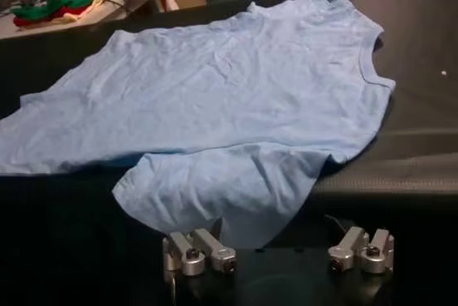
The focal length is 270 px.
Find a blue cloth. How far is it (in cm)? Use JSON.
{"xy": [245, 96], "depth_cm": 35.4}
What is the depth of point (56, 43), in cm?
71.3
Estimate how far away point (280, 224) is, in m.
0.236
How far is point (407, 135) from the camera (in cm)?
26.2
